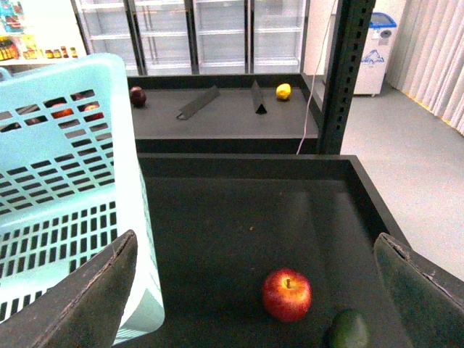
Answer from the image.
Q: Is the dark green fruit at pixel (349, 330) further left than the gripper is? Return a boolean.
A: false
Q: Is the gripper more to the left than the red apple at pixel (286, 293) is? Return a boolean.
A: true
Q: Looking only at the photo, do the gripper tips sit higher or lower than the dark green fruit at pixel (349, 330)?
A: higher
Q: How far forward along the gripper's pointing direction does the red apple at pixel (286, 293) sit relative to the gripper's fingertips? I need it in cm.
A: ~23.3 centimetres
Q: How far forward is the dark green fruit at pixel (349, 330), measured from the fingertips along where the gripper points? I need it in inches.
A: ~7.1 inches
